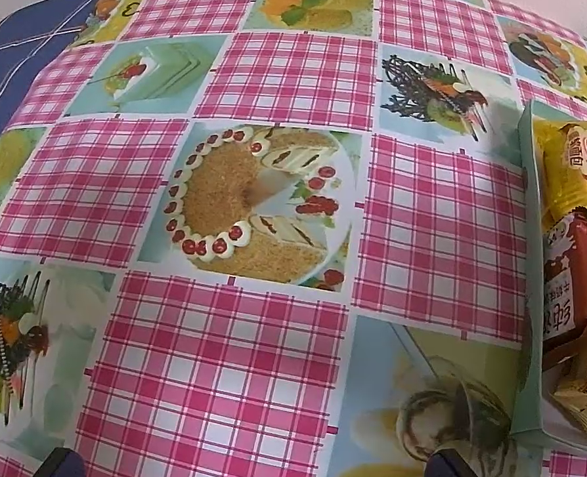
What's the camera depth reading for point (160,105)?

28.4 cm

What's the depth to point (471,178)?

24.0 cm

what depth is point (35,174) at

25.7 cm

camera to point (479,342) longer than camera to point (81,173)?

no

Please tell me the depth of point (475,57) as seen from the camera.

31.1 cm

what is distance between point (171,197) and point (471,178)

18.5 cm

dist point (81,173) to point (475,57)?

33.2 cm

